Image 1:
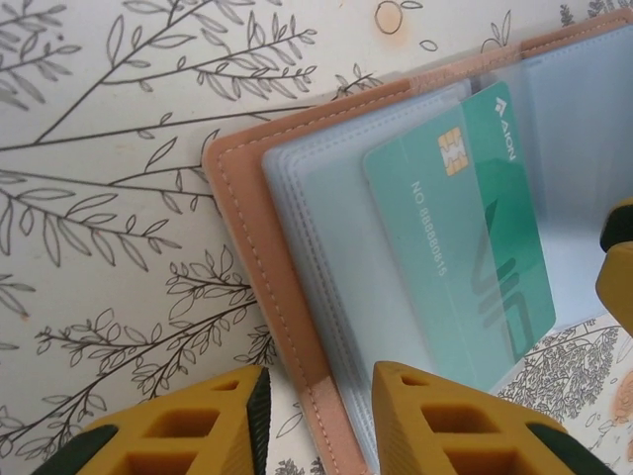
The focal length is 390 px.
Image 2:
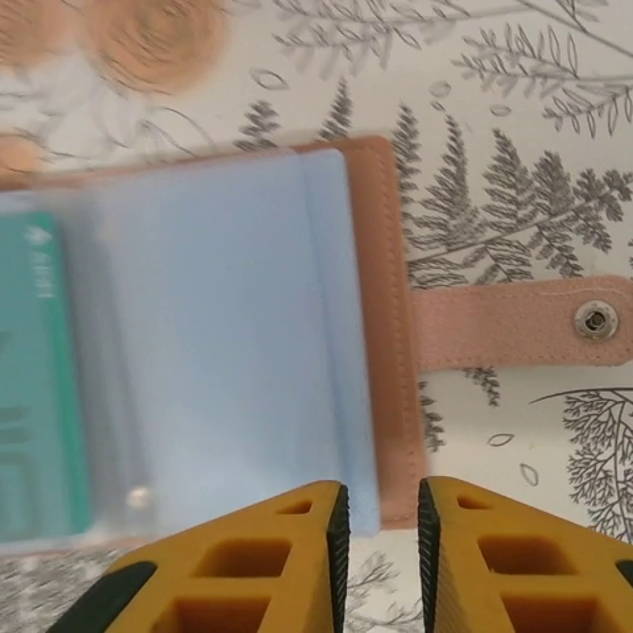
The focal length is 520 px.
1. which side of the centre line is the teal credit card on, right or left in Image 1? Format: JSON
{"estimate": "right"}
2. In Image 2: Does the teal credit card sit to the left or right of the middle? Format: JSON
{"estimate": "left"}
